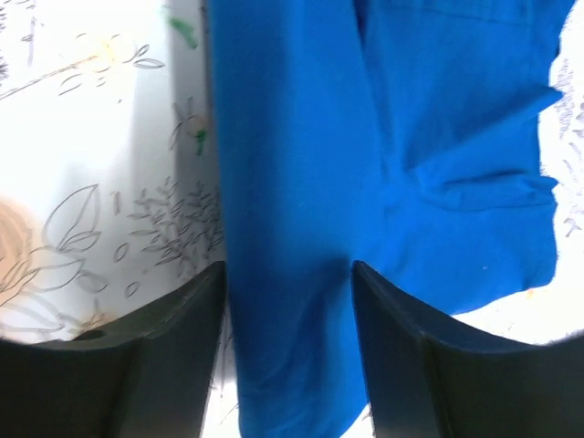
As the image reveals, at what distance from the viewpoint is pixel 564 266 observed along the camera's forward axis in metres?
0.387

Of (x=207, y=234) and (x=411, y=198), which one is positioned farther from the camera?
(x=411, y=198)

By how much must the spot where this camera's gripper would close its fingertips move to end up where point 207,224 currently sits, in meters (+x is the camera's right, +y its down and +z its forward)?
(-0.035, -0.019, 0.005)

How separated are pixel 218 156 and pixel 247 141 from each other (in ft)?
0.045

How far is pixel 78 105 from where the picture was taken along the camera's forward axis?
0.122m

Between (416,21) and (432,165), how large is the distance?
79 millimetres

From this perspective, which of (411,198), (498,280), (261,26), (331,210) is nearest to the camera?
(261,26)

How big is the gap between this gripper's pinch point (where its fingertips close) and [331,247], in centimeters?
2.1

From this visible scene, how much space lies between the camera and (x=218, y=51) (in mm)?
126

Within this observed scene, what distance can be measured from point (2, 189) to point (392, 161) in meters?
0.170

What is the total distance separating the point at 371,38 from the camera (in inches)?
6.82

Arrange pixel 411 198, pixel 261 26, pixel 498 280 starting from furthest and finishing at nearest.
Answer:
pixel 498 280 > pixel 411 198 > pixel 261 26

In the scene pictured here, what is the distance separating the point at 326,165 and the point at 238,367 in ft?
0.294

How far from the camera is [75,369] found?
0.047 metres

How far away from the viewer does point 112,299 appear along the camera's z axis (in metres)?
0.137

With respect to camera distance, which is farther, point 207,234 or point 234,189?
point 207,234

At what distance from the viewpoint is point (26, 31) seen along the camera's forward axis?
0.112 metres

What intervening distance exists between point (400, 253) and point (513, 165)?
124 millimetres

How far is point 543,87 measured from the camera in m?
0.266

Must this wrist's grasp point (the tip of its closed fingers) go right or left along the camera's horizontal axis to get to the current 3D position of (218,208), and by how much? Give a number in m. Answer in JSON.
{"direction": "left", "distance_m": 0.031}

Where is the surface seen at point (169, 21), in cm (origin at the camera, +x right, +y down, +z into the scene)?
(-4.7, -7.7, 13.5)

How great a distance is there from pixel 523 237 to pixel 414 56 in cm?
17.5

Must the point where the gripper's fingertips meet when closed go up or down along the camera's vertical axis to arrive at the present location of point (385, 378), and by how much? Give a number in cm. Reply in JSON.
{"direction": "down", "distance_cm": 2.3}

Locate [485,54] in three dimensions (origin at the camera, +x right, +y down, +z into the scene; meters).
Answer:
(0.124, -0.108, 0.228)

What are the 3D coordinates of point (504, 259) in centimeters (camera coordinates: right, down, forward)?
(16.1, 2.8, 27.0)

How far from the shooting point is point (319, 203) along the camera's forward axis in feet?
0.479

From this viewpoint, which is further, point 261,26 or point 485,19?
point 485,19
